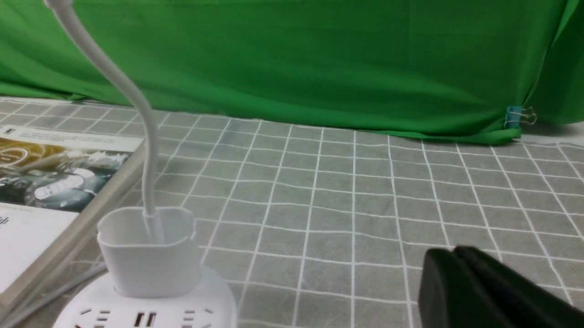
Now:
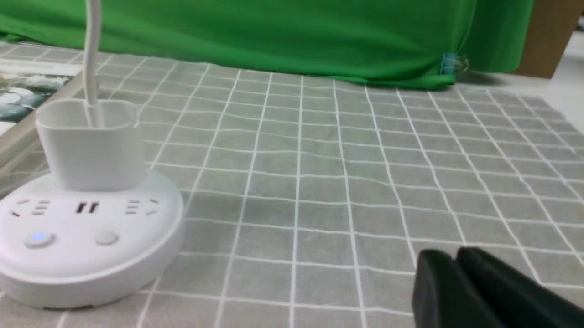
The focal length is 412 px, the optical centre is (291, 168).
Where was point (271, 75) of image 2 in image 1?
[322, 132]
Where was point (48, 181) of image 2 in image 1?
[108, 284]
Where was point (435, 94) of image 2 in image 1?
[498, 150]
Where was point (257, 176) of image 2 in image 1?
[310, 264]
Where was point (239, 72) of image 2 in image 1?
[290, 129]
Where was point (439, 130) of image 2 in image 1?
[505, 200]
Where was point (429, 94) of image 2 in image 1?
[492, 151]
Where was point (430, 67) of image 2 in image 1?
[493, 121]
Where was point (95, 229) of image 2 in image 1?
out of view
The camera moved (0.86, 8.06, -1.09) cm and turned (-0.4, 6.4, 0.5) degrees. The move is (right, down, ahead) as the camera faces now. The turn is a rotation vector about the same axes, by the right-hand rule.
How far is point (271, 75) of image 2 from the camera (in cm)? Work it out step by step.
Match in image 1: (322, 132)
Lens distortion: small
Without the rotation = (322, 132) rotated by (0.4, -6.4, -0.5) degrees = (276, 129)
Shift in y = 129 − 75 = 54 px
Pixels from centre = 129 − 168 = -39 px
Depth = (focal length × move down − pixels from centre × move ahead) / shift = (412 × 8.06 − (-39) × (-1.09)) / 54 = (3320.72 − 42.51) / 54 = 3278.21 / 54 = 60.7 cm
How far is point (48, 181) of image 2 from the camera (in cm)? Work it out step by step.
Match in image 1: (108, 284)
Lens distortion: small
Without the rotation = (108, 284) rotated by (0.4, -6.4, -0.5) degrees = (51, 290)
Shift in y = 290 − 181 = 109 px
Pixels from centre = 290 − 168 = 122 px
Depth = (focal length × move down − pixels from centre × move ahead) / shift = (412 × 8.06 − 122 × (-1.09)) / 109 = (3320.72 − (-132.98)) / 109 = 3453.7 / 109 = 31.7 cm
